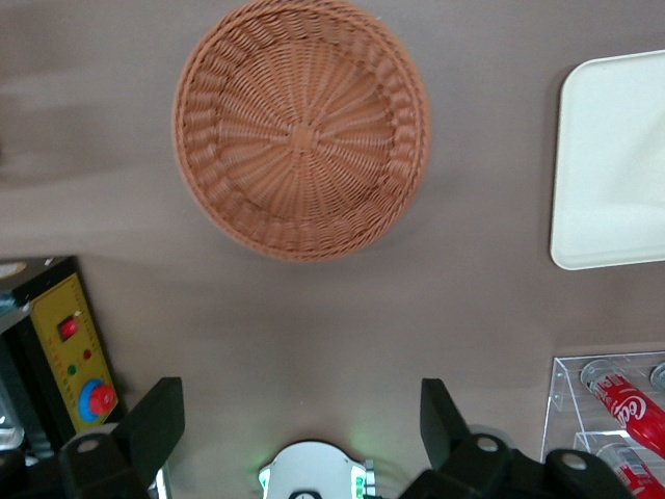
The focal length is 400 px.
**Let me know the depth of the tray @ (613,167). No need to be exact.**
51cm.

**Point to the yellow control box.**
(73,342)

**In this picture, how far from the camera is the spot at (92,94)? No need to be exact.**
50cm.

